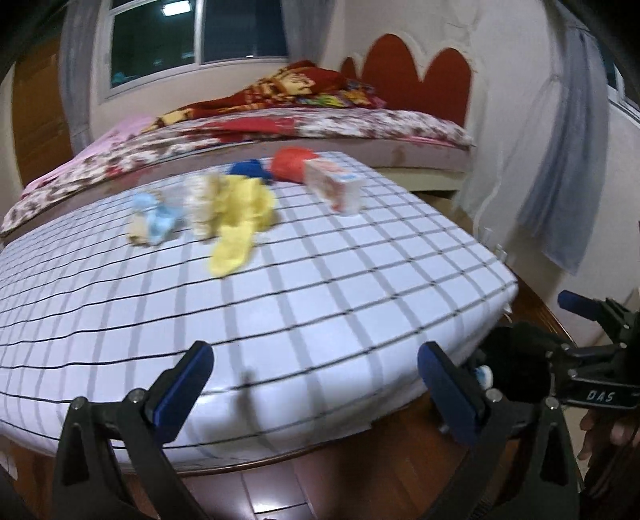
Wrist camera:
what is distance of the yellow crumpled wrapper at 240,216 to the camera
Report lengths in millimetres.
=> About 254 mm.
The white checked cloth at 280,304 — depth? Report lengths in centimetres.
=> That's 19.8 cm.
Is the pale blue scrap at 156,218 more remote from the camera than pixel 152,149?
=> No
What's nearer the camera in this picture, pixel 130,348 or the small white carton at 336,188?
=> Pixel 130,348, I think.
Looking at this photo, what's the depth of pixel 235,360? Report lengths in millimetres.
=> Close to 158 mm.
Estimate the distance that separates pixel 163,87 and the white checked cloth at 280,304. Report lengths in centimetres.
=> Approximately 207.3 cm.
